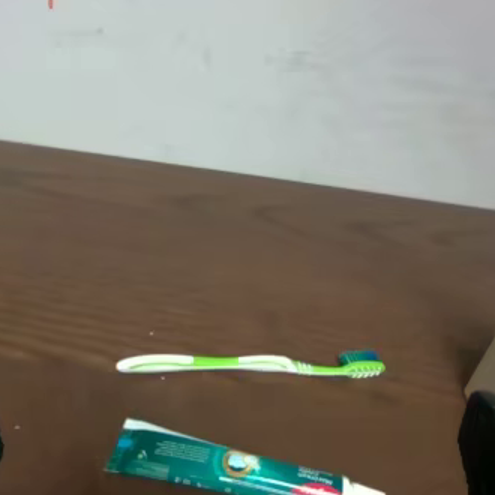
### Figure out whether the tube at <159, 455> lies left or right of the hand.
Left!

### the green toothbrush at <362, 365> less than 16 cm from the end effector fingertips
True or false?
false

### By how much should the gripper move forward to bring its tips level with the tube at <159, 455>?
Around 0.114 m forward.

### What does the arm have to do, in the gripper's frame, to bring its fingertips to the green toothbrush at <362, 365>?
You'd move 0.103 m right, 0.157 m down and 0.206 m forward.

